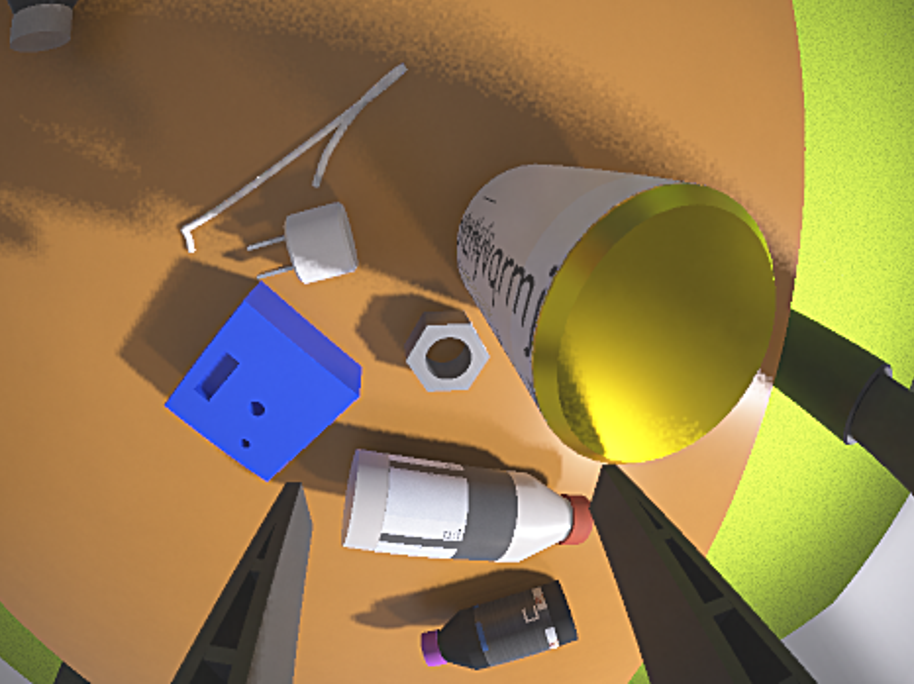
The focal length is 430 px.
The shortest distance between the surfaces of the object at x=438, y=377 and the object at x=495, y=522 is 3.9cm.
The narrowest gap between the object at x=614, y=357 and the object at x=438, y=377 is 0.7cm.
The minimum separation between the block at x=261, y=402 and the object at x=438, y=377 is 2.3cm.
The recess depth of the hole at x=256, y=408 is 0.6cm.
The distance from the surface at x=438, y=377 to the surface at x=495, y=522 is 7.6cm.
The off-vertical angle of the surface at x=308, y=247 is 89°.
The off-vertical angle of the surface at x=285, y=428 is 90°.
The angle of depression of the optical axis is 64°.
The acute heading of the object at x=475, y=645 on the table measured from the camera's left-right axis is 17°.
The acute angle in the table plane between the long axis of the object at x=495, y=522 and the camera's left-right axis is 17°.
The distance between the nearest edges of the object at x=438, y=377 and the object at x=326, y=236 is 3.7cm.
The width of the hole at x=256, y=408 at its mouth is 0.8cm.
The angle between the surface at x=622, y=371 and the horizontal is 0°.
